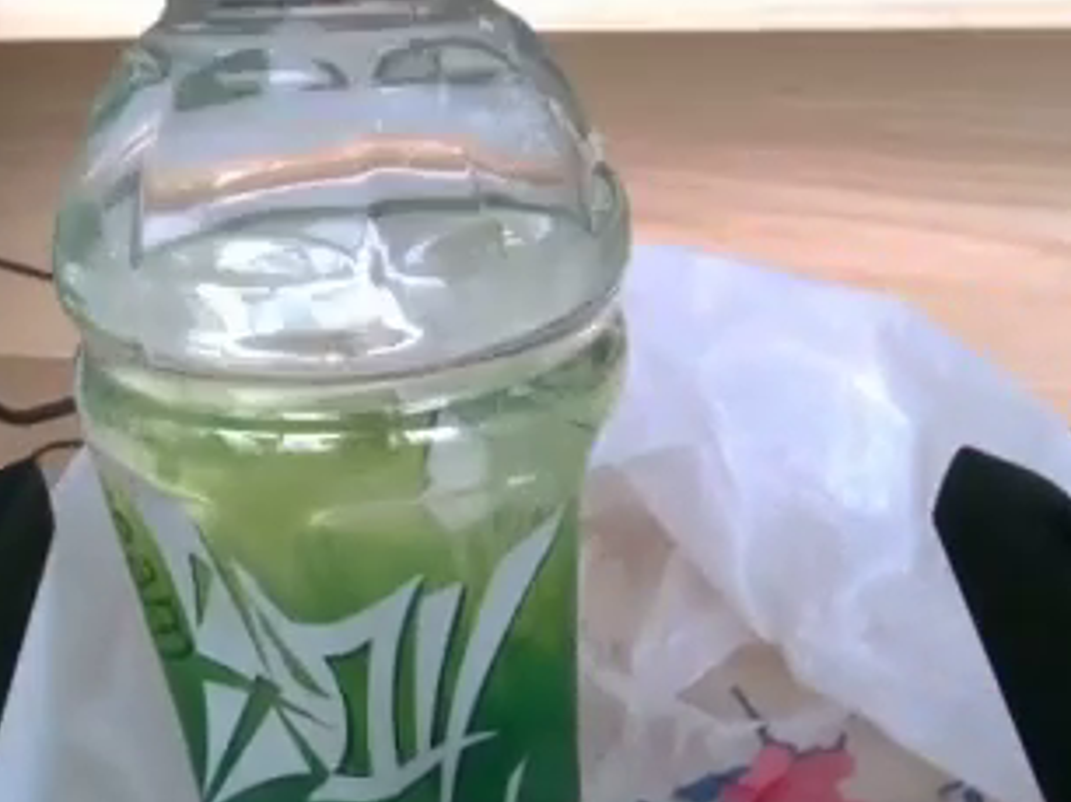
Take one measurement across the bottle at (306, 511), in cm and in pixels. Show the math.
Real size ≈ 5.9 cm
Endpoints: (110, 511), (579, 511)
Apparent size = 579 − 110 = 469 px
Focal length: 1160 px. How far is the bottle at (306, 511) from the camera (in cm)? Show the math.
Depth = focal length × real size ÷ apparent size = 1160 × 5.9 ÷ 469 = 14.6 cm
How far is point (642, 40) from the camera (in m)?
0.434
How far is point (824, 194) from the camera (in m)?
0.449
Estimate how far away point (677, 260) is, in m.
0.289
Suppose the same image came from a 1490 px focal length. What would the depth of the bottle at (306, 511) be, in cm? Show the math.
Depth = focal length × real size ÷ apparent size = 1490 × 5.9 ÷ 469 = 18.7 cm
